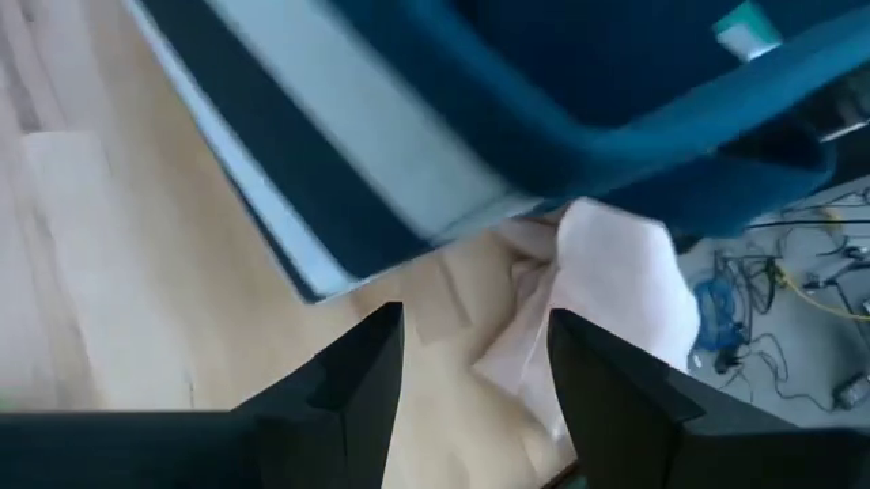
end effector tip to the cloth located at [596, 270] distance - 276 mm
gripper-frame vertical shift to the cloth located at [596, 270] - down: 89 mm
